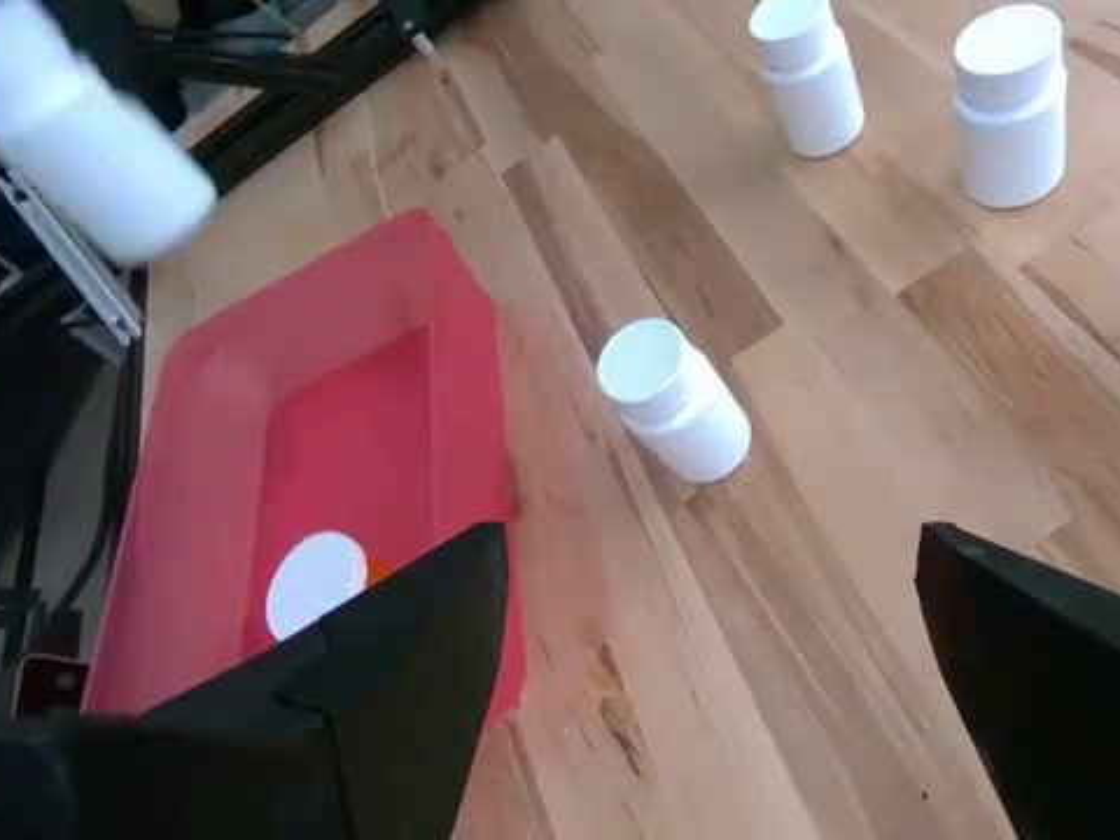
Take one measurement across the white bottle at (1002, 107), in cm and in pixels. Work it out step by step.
True size ≈ 3.9 cm
Opposite edges: (955, 107), (1065, 107)
Size in pixels = 1065 − 955 = 110 px
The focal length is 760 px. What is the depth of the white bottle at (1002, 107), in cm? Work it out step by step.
Depth = focal length × true size ÷ size in pixels = 760 × 3.9 ÷ 110 = 26.9 cm
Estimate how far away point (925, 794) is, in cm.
23.6
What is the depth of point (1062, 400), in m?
0.275
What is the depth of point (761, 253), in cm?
36.7
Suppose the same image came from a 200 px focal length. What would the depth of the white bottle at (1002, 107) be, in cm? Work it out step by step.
Depth = focal length × true size ÷ size in pixels = 200 × 3.9 ÷ 110 = 7.1 cm
